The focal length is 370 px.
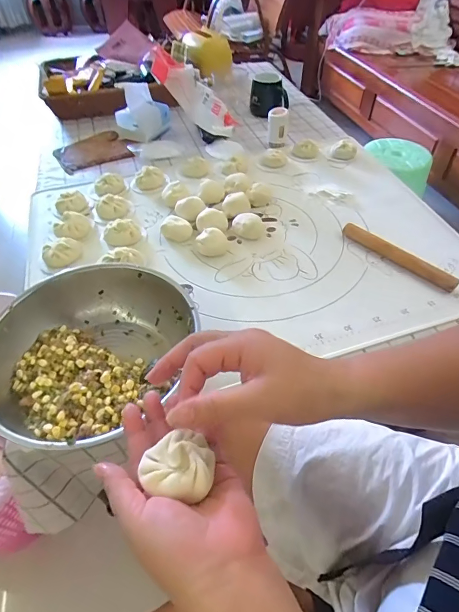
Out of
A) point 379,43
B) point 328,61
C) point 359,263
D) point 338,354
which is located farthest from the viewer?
point 328,61

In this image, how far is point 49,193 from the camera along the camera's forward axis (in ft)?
2.686

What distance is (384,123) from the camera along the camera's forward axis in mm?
1651

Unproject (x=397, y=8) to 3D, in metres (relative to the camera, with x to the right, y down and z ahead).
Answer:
(0.824, -1.461, 1.839)

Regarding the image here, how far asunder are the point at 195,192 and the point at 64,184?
1.020 feet

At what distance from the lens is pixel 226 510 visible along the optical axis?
9.35 inches

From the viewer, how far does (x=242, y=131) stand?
991 mm

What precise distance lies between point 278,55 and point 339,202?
204.1cm

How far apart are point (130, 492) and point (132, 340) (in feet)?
1.046

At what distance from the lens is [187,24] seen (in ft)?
7.260

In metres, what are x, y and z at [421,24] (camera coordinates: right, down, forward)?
(0.941, -1.382, 1.837)

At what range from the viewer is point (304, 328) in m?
0.568

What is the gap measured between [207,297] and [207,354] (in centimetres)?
35.4

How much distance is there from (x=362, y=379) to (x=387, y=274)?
437 mm

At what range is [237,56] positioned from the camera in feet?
7.852

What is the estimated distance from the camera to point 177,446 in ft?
0.856

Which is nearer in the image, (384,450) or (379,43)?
(384,450)

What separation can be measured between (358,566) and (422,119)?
1.645 metres

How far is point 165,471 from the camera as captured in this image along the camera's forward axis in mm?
252

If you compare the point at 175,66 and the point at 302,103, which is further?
the point at 302,103

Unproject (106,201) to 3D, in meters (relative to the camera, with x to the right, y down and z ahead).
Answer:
(-0.244, -0.209, 0.746)

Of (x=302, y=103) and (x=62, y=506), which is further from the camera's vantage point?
(x=302, y=103)

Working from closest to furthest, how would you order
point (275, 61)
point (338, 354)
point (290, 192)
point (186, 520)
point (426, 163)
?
1. point (186, 520)
2. point (338, 354)
3. point (290, 192)
4. point (426, 163)
5. point (275, 61)
